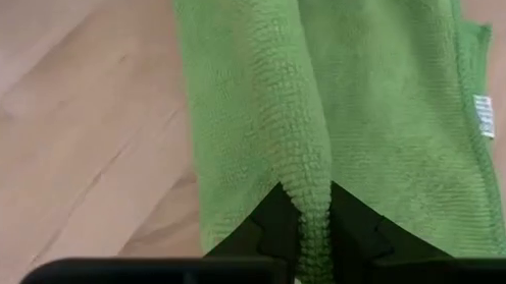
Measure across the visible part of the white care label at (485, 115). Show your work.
Actual size ≈ 2.1 cm
Edge pixels: (481, 95), (490, 136)
Size in pixels = sqrt((490 - 481)^2 + (136 - 95)^2) = 42 px
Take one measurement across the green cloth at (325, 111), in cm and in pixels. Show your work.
Actual size ≈ 13.5 cm
Edge pixels: (191, 125), (471, 96)
Size in pixels = sqrt((471 - 191)^2 + (125 - 96)^2) = 281 px
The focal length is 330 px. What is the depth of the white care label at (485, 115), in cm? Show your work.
Distance from the camera = focal length * actual size / size in pixels = 330 * 2.1 / 42 = 16.5 cm
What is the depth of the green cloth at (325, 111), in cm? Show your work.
Distance from the camera = focal length * actual size / size in pixels = 330 * 13.5 / 281 = 15.9 cm
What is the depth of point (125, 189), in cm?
15.1
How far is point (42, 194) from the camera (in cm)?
14.9
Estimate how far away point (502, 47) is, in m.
0.18
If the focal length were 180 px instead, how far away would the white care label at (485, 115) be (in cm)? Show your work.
Distance from the camera = focal length * actual size / size in pixels = 180 * 2.1 / 42 = 9.0 cm
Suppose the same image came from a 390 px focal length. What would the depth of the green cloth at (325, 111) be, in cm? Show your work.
Distance from the camera = focal length * actual size / size in pixels = 390 * 13.5 / 281 = 18.7 cm
